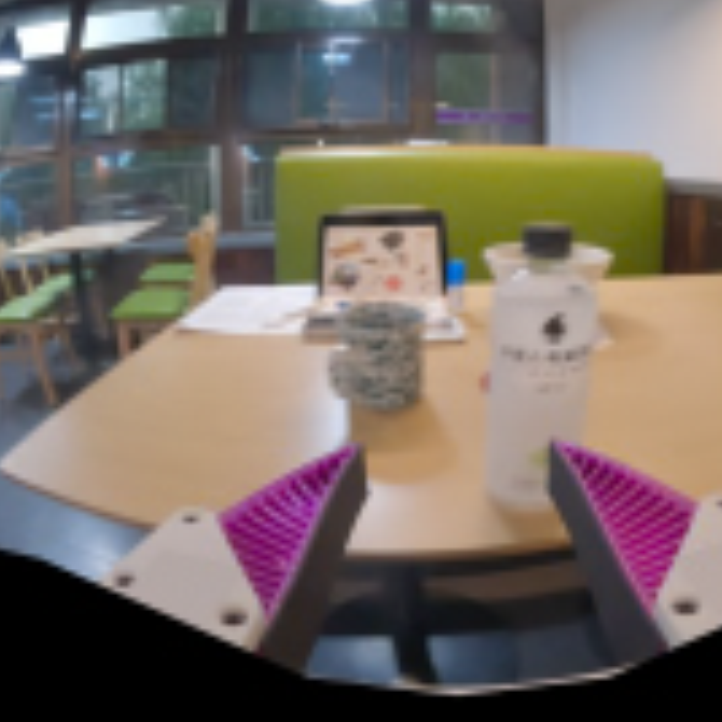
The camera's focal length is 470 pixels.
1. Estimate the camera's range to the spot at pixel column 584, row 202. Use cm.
130
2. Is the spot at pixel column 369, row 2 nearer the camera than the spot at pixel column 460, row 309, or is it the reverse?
spot at pixel column 460, row 309
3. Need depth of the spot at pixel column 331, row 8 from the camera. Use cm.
244
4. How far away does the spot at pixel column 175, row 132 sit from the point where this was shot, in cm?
278
